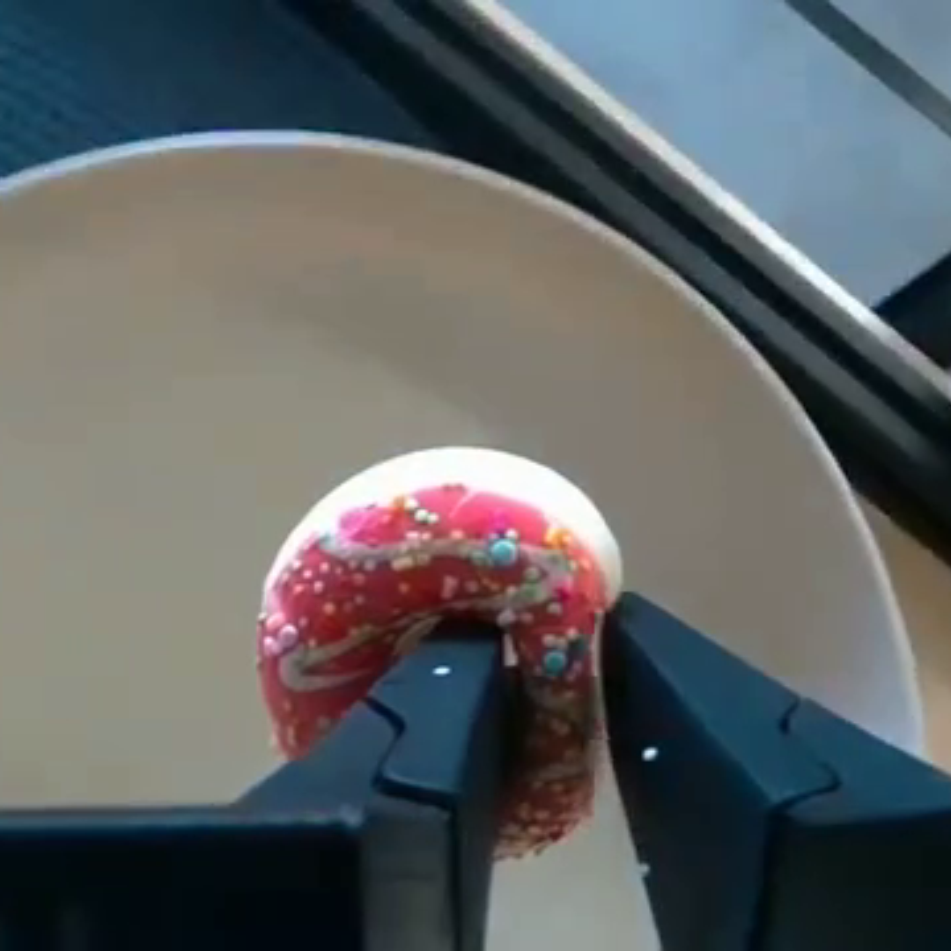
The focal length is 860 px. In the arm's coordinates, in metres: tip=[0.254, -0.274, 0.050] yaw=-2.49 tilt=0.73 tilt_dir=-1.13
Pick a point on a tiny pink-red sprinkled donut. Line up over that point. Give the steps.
Tiny pink-red sprinkled donut: pixel (445, 622)
Spot straight below the gripper: (563, 623)
Offset right in the image: about -0.017 m
Offset up in the image: about -0.002 m
Image right, in the arm's axes = (cos(yaw), sin(yaw)) = (cos(-2.49), sin(-2.49)) = (-0.795, -0.606)
Image up, in the arm's axes = (-sin(yaw), cos(yaw)) = (0.606, -0.795)
Move = offset right * image right + offset up * image up = -0.017 * (-0.795, -0.606) + (-0.002) * (0.606, -0.795) = (0.012, 0.012) m
Goal = tip + move = (0.254, -0.274) + (0.012, 0.012) = (0.266, -0.262) m
Length of the move = sqrt(0.012^2 + 0.012^2) = 0.017 m
Already lined up (within 0.02 m)? 0.017 < 0.02, so yes
